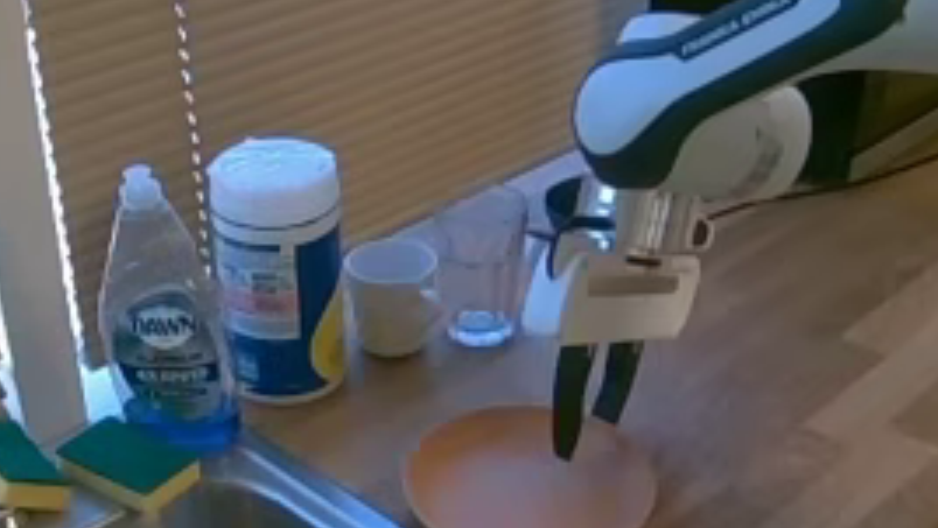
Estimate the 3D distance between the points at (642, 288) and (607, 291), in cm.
5.5
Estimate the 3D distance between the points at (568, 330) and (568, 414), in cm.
8.7
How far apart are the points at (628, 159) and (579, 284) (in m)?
0.132
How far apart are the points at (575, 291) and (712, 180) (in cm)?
13.3
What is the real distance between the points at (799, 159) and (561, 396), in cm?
25.7
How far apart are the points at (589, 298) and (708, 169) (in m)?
0.147
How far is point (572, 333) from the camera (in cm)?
104.3
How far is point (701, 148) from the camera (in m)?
0.933
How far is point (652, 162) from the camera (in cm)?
92.5
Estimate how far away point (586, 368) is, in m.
1.085
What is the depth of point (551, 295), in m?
1.031
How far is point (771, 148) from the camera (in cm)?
96.9
